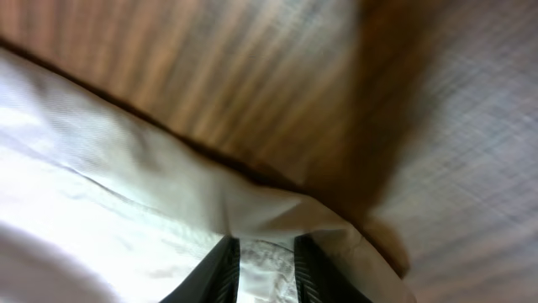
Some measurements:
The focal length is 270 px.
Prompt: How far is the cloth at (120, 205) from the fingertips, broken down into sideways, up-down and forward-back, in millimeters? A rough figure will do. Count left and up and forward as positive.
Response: (58, 6, 17)

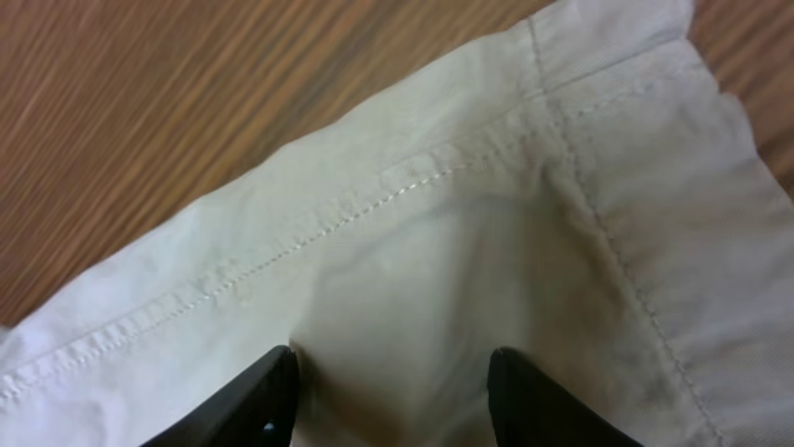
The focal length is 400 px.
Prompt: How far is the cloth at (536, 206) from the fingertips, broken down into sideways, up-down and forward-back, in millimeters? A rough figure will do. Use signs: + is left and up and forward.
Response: (-34, 35, 16)

